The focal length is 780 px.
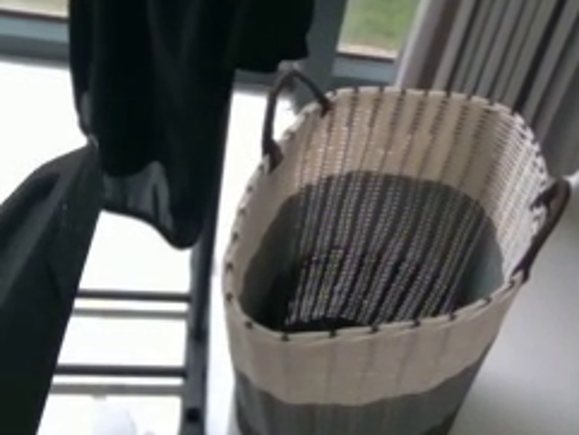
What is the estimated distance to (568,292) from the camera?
4.990ft

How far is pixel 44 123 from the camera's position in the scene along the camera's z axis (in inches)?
62.28

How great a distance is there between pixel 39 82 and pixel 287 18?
114.1 centimetres

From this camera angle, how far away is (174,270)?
1.380 m

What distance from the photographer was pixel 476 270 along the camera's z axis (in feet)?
3.839

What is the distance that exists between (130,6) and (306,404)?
1.521 feet

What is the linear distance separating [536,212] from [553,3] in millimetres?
654

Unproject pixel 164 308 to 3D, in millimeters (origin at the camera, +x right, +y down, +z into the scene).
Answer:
(-208, 152, 1327)

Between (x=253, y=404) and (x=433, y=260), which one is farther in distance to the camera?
(x=433, y=260)

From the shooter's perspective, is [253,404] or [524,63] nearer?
[253,404]

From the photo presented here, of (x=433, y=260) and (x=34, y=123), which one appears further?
(x=34, y=123)

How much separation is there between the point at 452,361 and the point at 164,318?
605 millimetres

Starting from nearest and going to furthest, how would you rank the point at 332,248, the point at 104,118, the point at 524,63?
the point at 104,118
the point at 332,248
the point at 524,63

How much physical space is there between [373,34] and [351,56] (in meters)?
0.082

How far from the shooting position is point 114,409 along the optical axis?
1.185 metres

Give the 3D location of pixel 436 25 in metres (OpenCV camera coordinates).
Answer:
(0.285, -0.374, 1.480)

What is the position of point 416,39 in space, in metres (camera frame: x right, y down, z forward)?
(0.253, -0.352, 1.512)

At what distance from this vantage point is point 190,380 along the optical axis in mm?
1204

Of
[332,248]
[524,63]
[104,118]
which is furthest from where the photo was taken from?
[524,63]

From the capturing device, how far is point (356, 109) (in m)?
1.065

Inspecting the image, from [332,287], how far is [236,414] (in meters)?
0.256

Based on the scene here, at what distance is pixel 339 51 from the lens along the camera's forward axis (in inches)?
71.25

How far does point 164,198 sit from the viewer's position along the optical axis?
3.296ft
